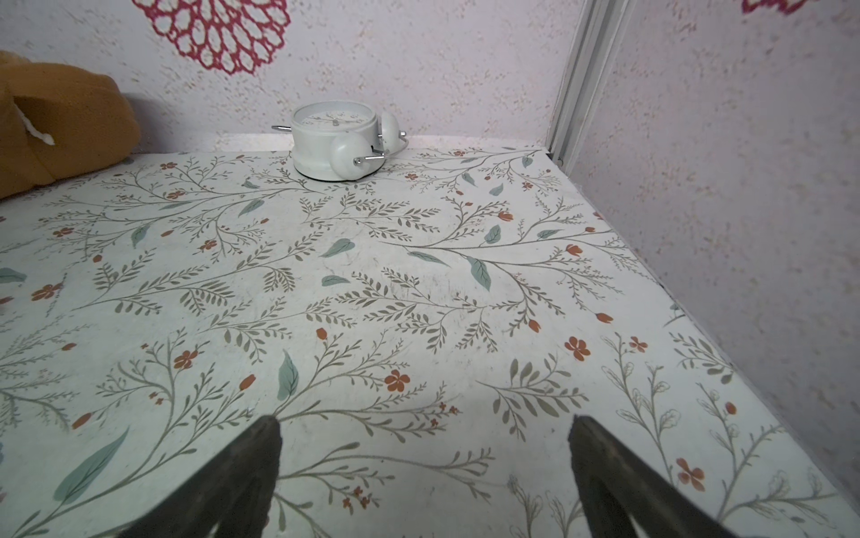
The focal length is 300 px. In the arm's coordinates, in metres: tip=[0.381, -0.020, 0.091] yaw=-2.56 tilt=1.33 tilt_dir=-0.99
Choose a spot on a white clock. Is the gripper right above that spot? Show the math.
White clock: pixel (335, 140)
Going straight down, the gripper lands at: (425, 507)
Offset right in the picture ≈ -0.101 m
Offset up in the picture ≈ 0.284 m
Picture right, in the arm's axes = (cos(yaw), sin(yaw)) = (cos(-2.56), sin(-2.56)) = (-0.836, -0.549)
Picture up, in the arm's axes = (-sin(yaw), cos(yaw)) = (0.549, -0.836)
Move = offset right * picture right + offset up * picture up = -0.101 * (-0.836, -0.549) + 0.284 * (0.549, -0.836) = (0.240, -0.182) m
Target = tip + move = (0.381, -0.020) + (0.240, -0.182) = (0.621, -0.202) m
Length of the move = sqrt(0.240^2 + (-0.182)^2) = 0.301 m
Lined up (within 0.02 m)? 0.301 >= 0.02, so no
